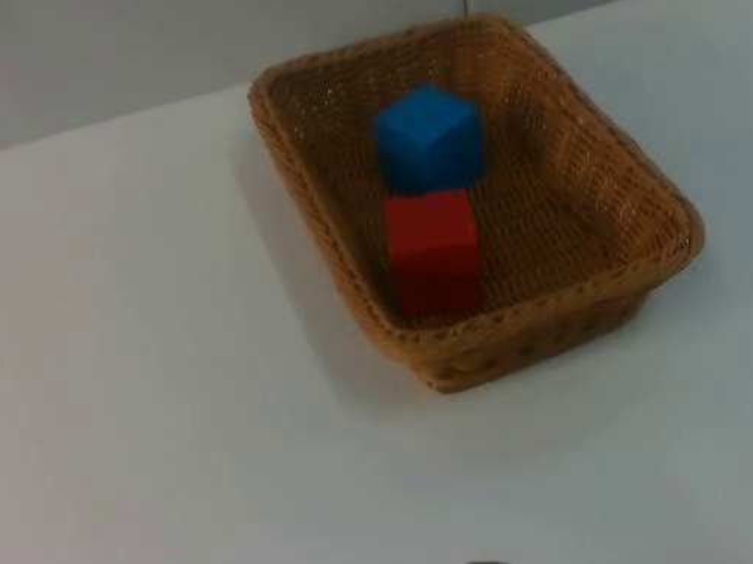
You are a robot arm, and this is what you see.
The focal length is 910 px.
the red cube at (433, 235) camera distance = 509 millimeters.
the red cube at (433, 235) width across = 48 millimeters.
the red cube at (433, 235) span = 68 millimeters.
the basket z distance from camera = 582 millimeters.
